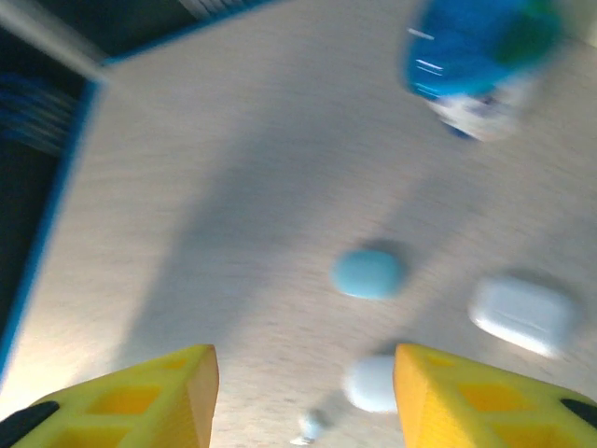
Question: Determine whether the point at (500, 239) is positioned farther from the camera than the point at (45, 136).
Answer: Nope.

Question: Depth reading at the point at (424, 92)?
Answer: ~10.2 inches.

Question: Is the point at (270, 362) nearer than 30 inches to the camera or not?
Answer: Yep.

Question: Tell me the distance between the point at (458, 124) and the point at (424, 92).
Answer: ~2.4 inches.

